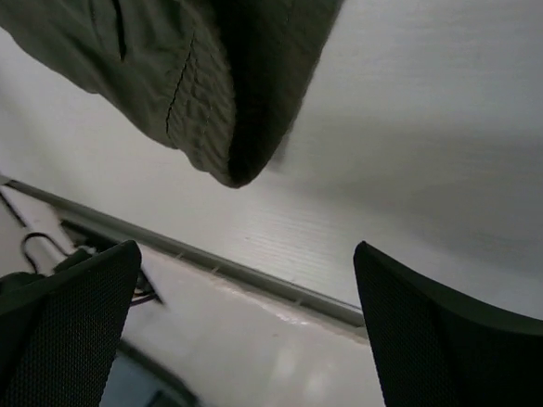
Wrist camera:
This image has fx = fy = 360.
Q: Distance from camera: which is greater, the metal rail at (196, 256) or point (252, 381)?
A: Point (252, 381) is deeper.
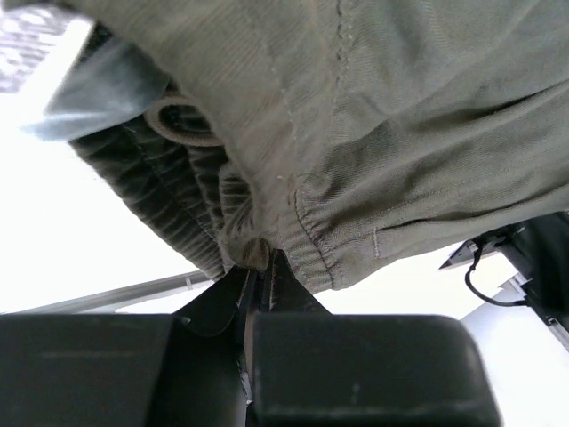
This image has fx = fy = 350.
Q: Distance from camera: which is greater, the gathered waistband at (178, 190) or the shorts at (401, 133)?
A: The shorts is deeper.
